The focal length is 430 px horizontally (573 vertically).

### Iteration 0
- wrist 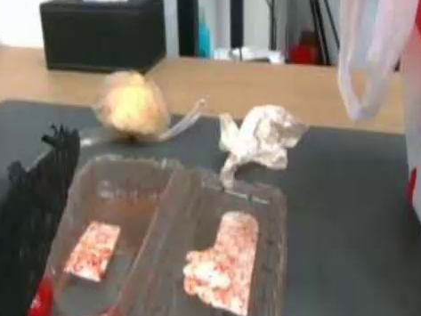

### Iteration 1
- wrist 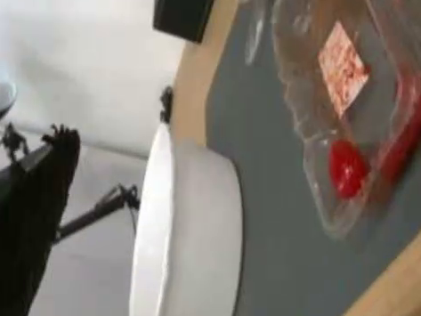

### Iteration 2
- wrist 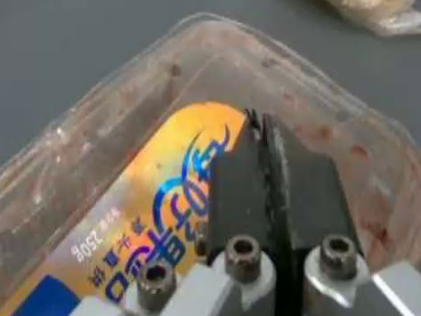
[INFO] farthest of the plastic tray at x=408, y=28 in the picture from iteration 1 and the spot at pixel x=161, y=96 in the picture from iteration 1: spot at pixel x=161, y=96 in the picture from iteration 1

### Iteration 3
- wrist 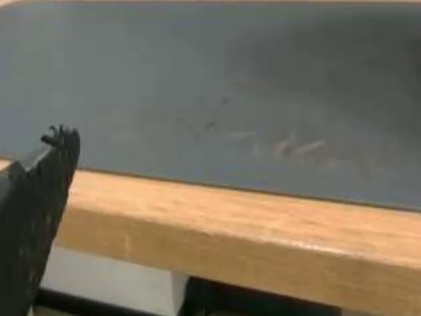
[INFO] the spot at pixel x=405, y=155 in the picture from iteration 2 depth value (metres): 0.177
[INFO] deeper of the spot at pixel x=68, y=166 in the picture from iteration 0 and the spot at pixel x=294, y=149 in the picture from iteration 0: spot at pixel x=294, y=149 in the picture from iteration 0
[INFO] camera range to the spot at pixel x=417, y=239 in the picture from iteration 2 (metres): 0.157
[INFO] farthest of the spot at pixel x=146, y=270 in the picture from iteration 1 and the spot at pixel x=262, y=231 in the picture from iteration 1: spot at pixel x=146, y=270 in the picture from iteration 1
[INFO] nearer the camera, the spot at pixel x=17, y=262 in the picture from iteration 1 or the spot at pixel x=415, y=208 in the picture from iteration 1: spot at pixel x=17, y=262 in the picture from iteration 1
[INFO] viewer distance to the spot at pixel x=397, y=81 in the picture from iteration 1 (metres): 0.274
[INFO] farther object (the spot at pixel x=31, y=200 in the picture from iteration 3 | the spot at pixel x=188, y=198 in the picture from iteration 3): spot at pixel x=188, y=198 in the picture from iteration 3
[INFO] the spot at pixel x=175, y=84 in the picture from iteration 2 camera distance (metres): 0.198
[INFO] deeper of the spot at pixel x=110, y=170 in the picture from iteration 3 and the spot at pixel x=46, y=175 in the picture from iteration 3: spot at pixel x=110, y=170 in the picture from iteration 3
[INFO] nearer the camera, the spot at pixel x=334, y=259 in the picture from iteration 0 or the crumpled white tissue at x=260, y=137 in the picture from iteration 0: spot at pixel x=334, y=259 in the picture from iteration 0
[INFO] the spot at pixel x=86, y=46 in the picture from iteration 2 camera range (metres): 0.220
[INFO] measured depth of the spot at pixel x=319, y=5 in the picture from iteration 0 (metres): 2.792
